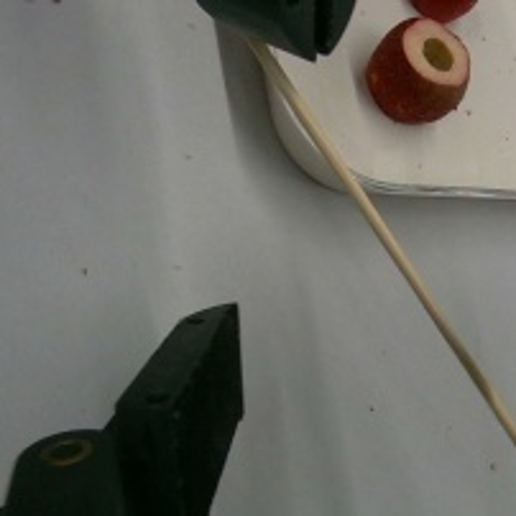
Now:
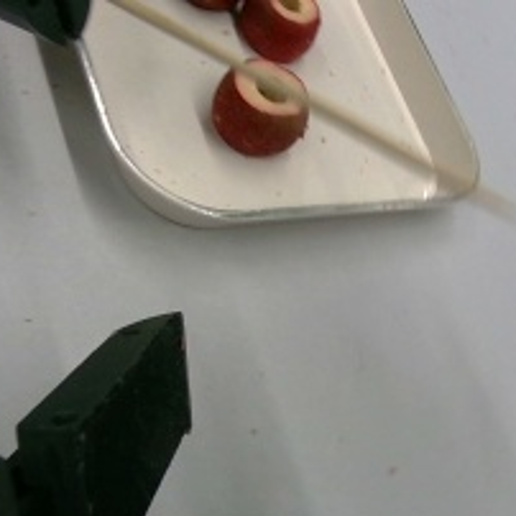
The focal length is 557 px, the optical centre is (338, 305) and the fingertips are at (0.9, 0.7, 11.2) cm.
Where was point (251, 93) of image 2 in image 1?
[417, 56]
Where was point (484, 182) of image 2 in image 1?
out of view
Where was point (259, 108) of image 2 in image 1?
[423, 74]
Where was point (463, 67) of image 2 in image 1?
out of view
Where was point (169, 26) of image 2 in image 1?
out of view
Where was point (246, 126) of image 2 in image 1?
[404, 91]
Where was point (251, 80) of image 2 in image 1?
[418, 42]
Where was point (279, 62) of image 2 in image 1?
[440, 23]
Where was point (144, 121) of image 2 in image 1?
[302, 70]
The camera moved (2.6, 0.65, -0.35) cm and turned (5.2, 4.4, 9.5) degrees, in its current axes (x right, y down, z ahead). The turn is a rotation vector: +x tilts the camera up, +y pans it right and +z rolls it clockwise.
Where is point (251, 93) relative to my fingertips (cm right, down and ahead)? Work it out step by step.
In image 1: (417, 56)
Lens distortion: small
Without the rotation = (417, 56) rotated by (-5.2, -4.4, -9.5) degrees = (336, 110)
Parallax in x = 336 - 251 = 85 px
Pixels from centre = 336 - 338 = -2 px
Depth = (focal length * move right - pixels from centre * move ahead) / parallax = (557 * 2.6 - (-2) * (-0.35)) / 85 = (1448.2 - 0.7) / 85 = 1447.5 / 85 = 17.0 cm
Right of the camera = (x - centre x) * depth / focal length = (251 - 338) * 17.0 / 557 = -2.7 cm
Down from the camera = (y - centre y) * depth / focal length = (93 - 305) * 17.0 / 557 = -6.5 cm
From the fingertips = (right, down, depth) - fingertips = (-2.7, -6.5, 17.0) - (0.9, 0.7, 11.2) = (-3.6, -7.2, 5.8) cm
Between the fingers? no
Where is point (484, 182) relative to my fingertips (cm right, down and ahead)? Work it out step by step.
In image 1: out of view, so can't triangulate
Depth ~ 26.1 cm
Right of the camera = (x - centre x) * depth / focal length = (484 - 338) * 26.1 / 557 = 6.8 cm
Down from the camera = (y - centre y) * depth / focal length = (182 - 305) * 26.1 / 557 = -5.8 cm
From the fingertips = (right, down, depth) - fingertips = (6.8, -5.8, 26.1) - (0.9, 0.7, 11.2) = (5.9, -6.5, 14.9) cm
Between the fingers? no
